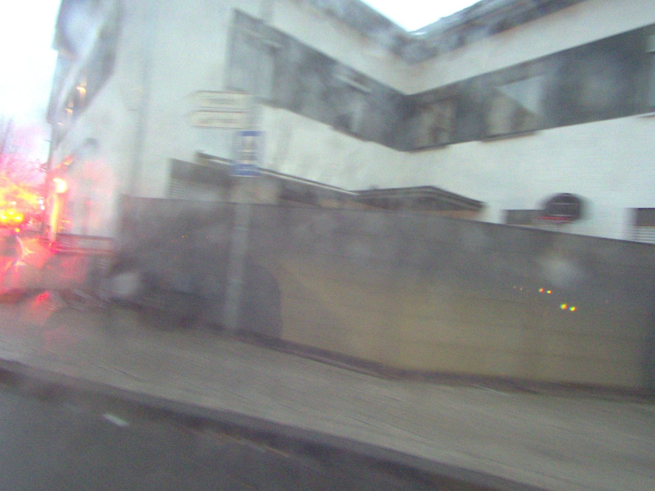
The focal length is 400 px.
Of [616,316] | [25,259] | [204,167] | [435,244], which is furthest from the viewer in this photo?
[204,167]

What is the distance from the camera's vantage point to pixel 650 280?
213 inches

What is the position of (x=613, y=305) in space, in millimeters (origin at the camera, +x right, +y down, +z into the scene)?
(3662, 742, 5320)

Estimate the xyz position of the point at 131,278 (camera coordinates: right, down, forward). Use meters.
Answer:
(-3.55, 0.57, 7.14)

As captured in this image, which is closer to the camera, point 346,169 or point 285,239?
point 285,239

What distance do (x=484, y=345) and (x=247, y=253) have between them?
342cm

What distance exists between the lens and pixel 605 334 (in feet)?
17.5

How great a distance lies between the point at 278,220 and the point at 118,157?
12.7 feet

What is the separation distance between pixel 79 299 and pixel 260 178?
4333 mm

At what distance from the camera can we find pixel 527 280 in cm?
518

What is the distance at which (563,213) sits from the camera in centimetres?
834

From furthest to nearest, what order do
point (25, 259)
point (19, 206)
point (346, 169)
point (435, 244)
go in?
point (19, 206) > point (346, 169) > point (25, 259) > point (435, 244)

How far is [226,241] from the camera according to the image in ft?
20.2

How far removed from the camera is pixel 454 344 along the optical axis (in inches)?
197

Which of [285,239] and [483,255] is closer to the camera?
[483,255]

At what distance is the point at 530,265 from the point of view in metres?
5.18

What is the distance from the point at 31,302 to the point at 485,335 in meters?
7.21

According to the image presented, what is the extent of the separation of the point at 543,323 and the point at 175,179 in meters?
6.94

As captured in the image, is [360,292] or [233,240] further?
[233,240]

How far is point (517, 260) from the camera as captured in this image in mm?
5125

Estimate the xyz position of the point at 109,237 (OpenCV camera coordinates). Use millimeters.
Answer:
(-4161, -149, 7555)

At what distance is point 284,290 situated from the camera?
18.6 feet

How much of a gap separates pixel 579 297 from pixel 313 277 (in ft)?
11.2
